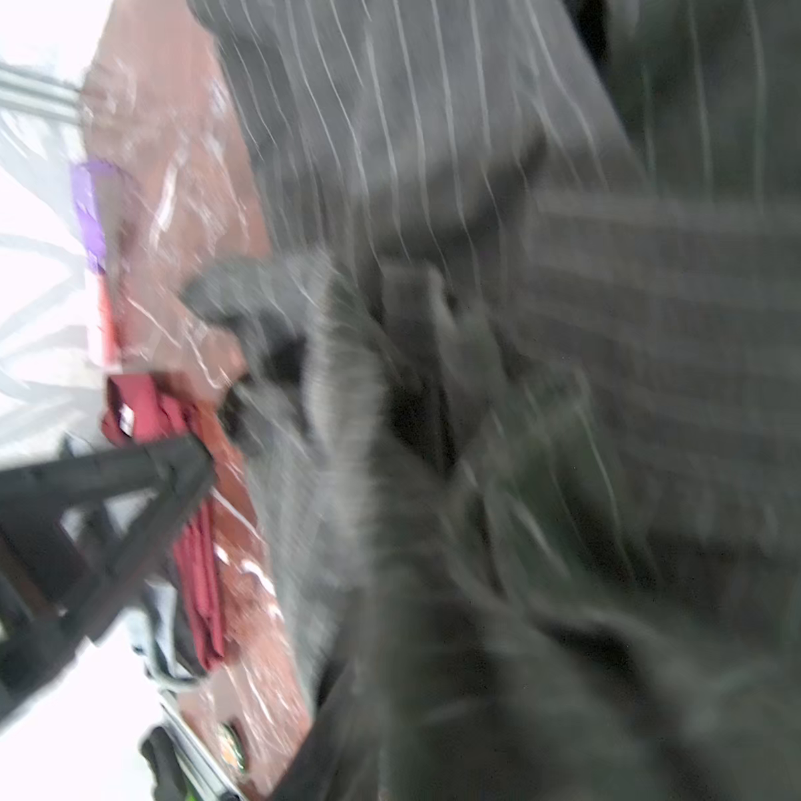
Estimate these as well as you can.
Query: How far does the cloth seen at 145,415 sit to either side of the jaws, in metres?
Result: It comes to 0.276 metres left.
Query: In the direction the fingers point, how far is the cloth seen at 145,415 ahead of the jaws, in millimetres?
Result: 311 millimetres.
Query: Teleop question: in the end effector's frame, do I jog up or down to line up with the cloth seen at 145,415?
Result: Move the gripper down.
